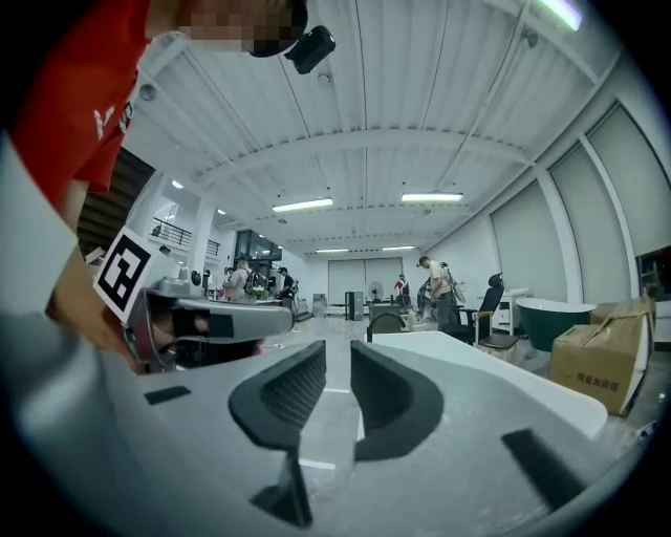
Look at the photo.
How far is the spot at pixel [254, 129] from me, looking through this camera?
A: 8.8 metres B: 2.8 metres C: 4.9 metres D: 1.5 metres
D
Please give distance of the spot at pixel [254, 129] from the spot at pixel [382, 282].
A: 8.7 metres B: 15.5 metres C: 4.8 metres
C
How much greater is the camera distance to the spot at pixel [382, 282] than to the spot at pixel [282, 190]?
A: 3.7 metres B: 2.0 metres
B
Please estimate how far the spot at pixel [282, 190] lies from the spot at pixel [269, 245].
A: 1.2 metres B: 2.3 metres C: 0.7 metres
B
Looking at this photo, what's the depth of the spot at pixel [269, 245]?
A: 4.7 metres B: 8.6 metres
A
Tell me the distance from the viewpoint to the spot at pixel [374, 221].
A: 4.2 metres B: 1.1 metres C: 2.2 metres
A
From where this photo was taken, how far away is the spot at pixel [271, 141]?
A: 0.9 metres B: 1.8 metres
B
